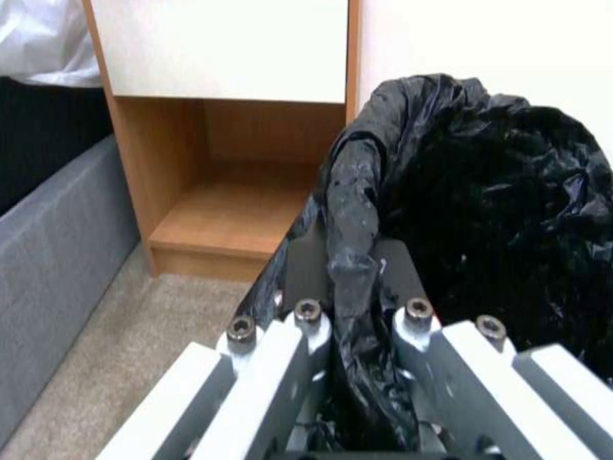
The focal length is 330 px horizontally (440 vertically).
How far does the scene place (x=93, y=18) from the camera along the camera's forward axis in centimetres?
48.0

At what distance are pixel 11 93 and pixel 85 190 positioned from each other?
0.145 meters

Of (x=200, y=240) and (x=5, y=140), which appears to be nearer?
(x=5, y=140)

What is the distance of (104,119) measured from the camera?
64.0 cm

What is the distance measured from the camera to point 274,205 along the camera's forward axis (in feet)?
2.311

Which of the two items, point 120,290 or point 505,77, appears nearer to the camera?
point 120,290

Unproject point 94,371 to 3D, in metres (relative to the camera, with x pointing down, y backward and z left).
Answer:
(0.164, -0.513, 0.328)

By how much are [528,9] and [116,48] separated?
761mm

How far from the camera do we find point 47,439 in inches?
17.38

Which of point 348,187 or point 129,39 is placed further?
point 129,39

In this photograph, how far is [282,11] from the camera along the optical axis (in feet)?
1.415

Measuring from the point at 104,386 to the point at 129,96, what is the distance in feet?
1.095

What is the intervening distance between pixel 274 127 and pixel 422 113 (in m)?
0.672

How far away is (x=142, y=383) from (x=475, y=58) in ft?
2.591

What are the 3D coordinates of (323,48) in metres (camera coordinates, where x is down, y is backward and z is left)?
(-0.180, -0.442, -0.022)

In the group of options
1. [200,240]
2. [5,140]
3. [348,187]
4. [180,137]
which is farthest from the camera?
[180,137]

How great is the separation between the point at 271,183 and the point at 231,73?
0.305m

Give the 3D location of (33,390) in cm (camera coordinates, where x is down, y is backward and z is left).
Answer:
(17.1, -47.1, 38.8)

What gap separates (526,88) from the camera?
0.719 meters

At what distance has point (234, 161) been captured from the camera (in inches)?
33.35

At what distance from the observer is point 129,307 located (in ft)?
1.982

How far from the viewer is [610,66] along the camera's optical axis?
2.233 ft

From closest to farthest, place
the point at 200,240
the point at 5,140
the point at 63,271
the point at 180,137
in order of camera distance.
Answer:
the point at 5,140
the point at 63,271
the point at 200,240
the point at 180,137
